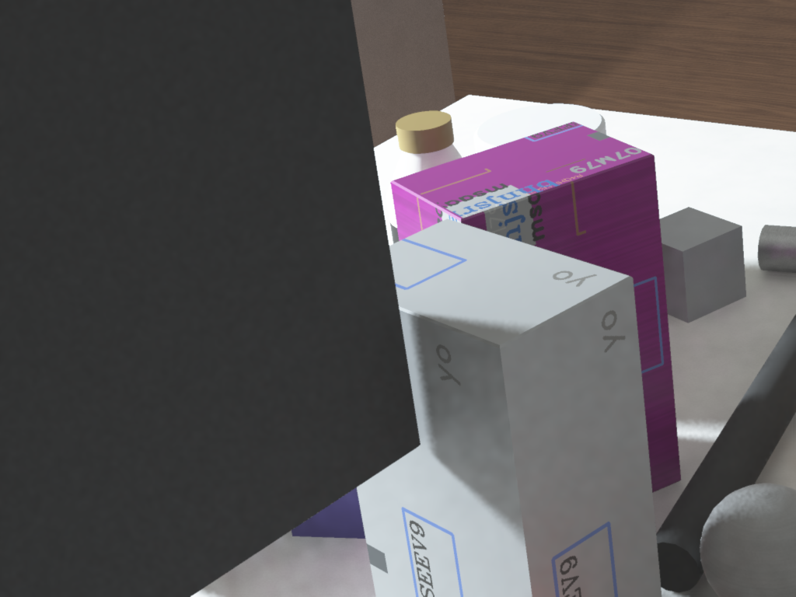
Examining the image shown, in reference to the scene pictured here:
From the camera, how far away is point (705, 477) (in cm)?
73.8

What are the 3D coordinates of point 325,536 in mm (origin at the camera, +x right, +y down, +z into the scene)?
(-34, 111, 785)

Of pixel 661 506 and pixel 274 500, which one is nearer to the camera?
pixel 274 500

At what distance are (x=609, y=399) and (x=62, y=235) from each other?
0.720ft

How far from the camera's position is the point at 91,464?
515mm

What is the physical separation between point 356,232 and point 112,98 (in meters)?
0.115

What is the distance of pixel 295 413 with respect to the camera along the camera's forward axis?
57.4cm

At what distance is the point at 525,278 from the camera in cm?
61.3

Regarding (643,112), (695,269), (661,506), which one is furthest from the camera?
(643,112)

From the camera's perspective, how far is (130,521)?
531 millimetres

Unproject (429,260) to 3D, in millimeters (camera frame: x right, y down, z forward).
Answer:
(12, -15, 641)

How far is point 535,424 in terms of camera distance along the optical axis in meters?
0.588

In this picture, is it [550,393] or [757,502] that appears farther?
[757,502]

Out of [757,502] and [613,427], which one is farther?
[757,502]

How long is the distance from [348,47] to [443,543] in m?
0.200

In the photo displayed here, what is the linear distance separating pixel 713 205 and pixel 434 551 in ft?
1.591

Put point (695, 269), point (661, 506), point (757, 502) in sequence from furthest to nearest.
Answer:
1. point (695, 269)
2. point (661, 506)
3. point (757, 502)

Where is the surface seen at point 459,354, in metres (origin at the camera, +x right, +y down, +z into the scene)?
(0.021, 0.019, 0.587)

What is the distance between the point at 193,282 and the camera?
53.0 centimetres

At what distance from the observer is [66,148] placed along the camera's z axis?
0.485 meters

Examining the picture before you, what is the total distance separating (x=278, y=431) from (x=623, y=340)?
13.1 centimetres

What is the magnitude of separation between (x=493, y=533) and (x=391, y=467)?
57 millimetres

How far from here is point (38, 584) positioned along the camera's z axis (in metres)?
0.510
